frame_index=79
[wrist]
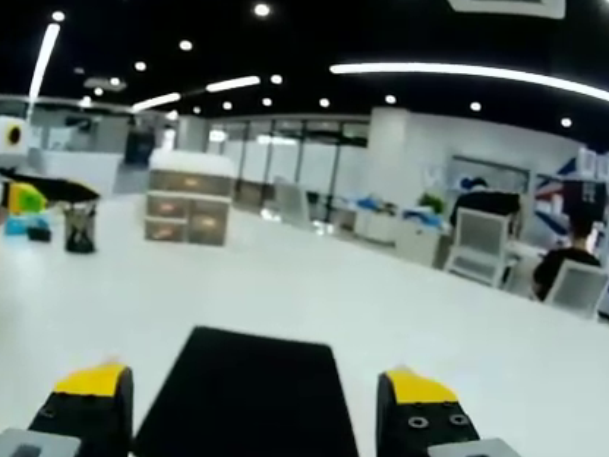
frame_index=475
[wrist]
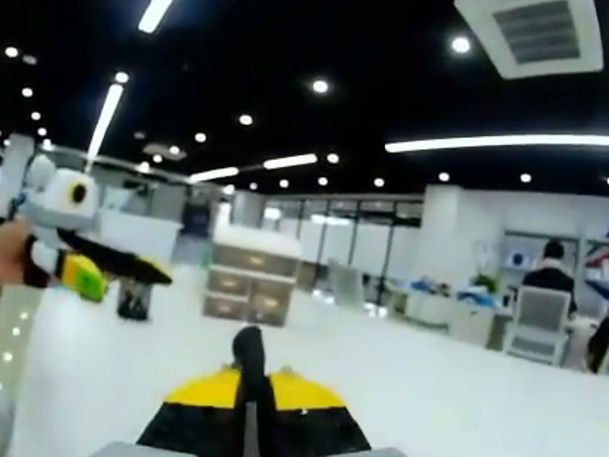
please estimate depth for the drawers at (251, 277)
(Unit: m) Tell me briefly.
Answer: Maybe 0.78 m.
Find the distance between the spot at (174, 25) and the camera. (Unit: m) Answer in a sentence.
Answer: That's 2.30 m.
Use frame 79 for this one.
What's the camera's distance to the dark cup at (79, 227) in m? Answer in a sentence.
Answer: It's about 0.58 m away.
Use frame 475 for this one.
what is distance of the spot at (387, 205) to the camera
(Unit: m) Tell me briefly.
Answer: Estimated at 5.85 m.
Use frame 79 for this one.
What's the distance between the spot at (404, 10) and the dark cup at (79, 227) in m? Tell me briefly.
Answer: About 3.29 m, straight-line.
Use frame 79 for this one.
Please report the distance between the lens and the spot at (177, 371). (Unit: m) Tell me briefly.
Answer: 0.31 m from the camera.
